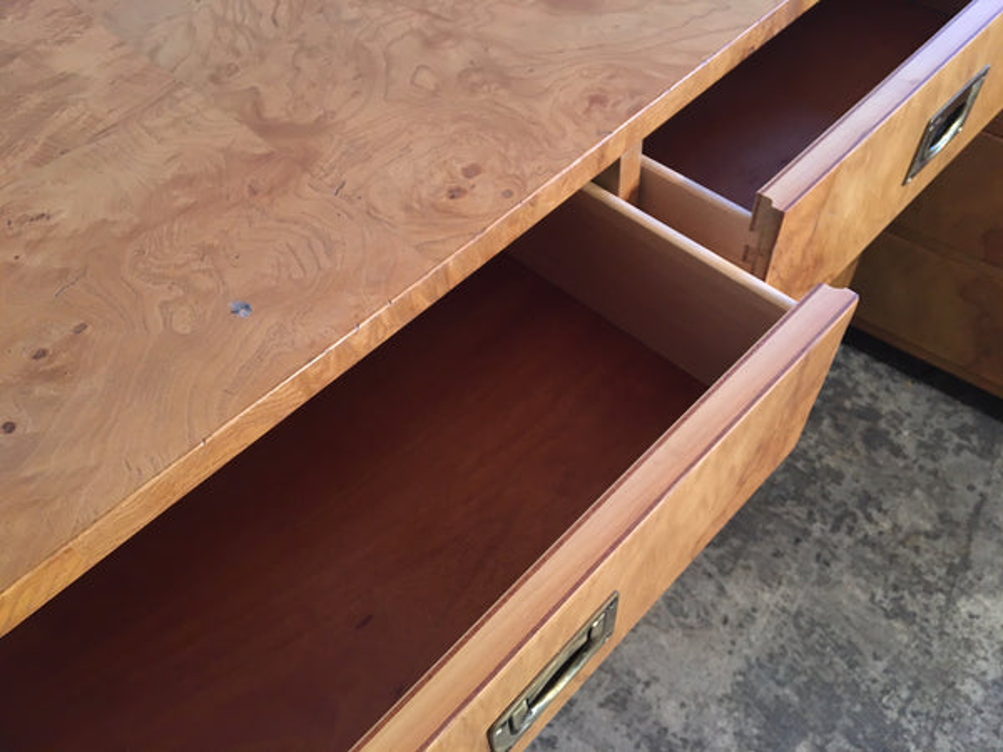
1. How do the drawer front at (639, 498) and the surface at (473, 358) compare, which is closer to the camera? Format: JSON
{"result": "drawer front at (639, 498)"}
2. How far does the camera sit from the brass hardware plate at (946, 124), in inches? A rough figure will do. Format: JSON
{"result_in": 33}
3. Depth to the surface at (146, 116), please. Use inches. A rough figure will do. Format: JSON
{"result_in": 28}
4. Give me the depth of the surface at (338, 313). Use inches. A rough figure will do. Format: JSON
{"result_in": 24}
